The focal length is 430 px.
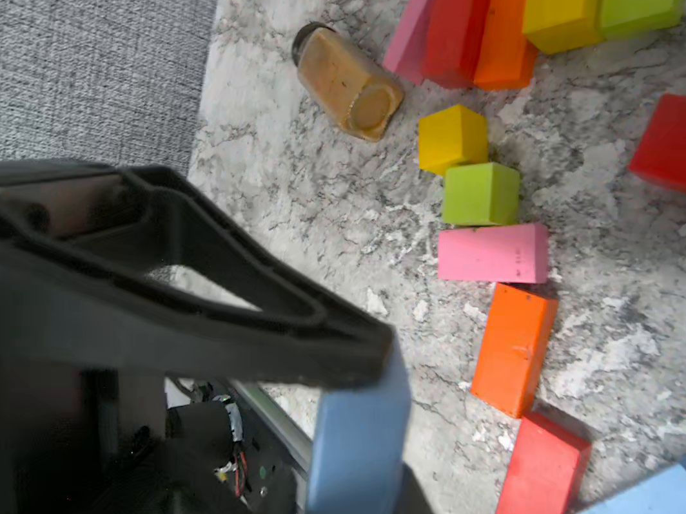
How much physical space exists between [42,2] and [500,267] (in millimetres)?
654

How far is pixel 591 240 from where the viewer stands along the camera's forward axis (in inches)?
8.48

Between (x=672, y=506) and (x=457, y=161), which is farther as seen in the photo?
(x=457, y=161)

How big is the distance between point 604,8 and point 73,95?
64.9 centimetres

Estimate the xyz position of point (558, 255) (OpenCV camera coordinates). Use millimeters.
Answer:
(113, -1, 227)

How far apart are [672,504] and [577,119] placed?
0.167 meters

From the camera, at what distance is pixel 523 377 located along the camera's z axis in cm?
22.2

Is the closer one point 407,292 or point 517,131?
point 517,131

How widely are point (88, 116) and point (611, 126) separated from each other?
2.156 ft

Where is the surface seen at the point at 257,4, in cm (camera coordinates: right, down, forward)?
(-10.3, -28.4, 51.6)

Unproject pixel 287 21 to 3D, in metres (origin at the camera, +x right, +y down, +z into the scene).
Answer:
(-0.059, -0.237, 0.460)

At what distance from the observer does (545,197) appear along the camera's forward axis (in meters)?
0.235

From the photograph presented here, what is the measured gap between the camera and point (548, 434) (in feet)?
0.690

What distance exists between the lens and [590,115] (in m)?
0.219

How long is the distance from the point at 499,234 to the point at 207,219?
174mm

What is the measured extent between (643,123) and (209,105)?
0.542 m

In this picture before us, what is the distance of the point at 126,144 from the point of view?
0.657 metres

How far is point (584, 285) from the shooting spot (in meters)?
0.216

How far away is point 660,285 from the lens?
192 millimetres

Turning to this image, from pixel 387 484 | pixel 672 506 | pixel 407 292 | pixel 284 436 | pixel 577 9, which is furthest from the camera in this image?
pixel 284 436

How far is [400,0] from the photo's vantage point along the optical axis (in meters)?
0.331

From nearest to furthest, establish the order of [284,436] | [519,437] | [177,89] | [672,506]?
[672,506] → [519,437] → [284,436] → [177,89]

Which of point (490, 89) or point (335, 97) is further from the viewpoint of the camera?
point (335, 97)
